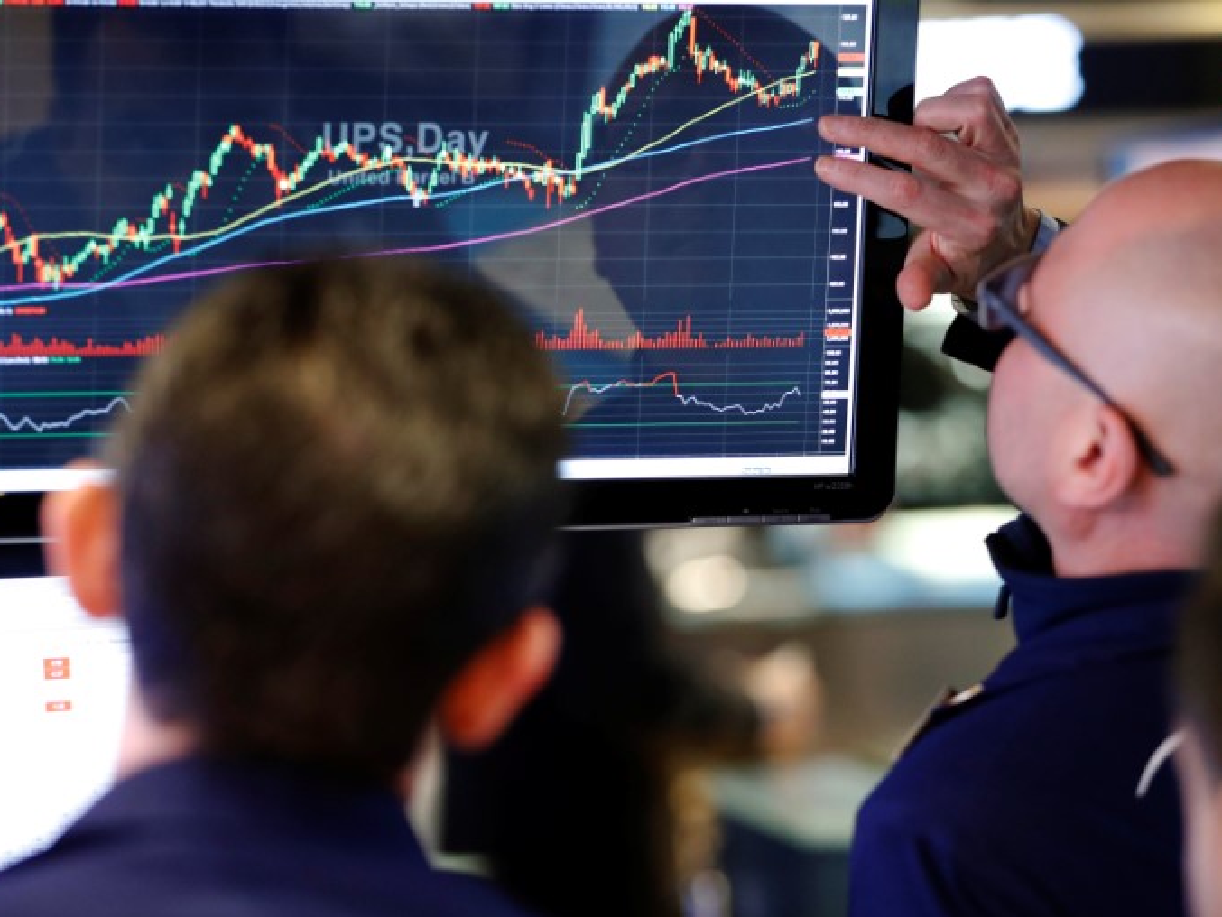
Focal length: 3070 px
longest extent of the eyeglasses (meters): 0.13
